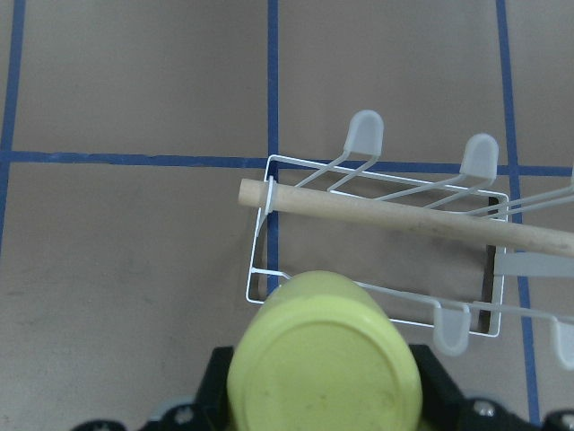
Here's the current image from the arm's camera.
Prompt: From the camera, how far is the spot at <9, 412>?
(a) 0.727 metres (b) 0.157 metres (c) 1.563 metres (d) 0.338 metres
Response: d

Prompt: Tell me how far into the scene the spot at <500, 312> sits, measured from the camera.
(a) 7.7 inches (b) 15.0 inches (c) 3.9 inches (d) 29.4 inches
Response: b

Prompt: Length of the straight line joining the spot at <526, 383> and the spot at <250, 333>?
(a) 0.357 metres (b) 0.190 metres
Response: a

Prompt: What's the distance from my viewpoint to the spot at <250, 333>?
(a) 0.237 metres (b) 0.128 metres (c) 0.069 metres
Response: b

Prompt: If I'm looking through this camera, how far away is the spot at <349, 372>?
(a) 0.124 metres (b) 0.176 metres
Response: a

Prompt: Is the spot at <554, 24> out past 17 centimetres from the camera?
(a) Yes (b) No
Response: a

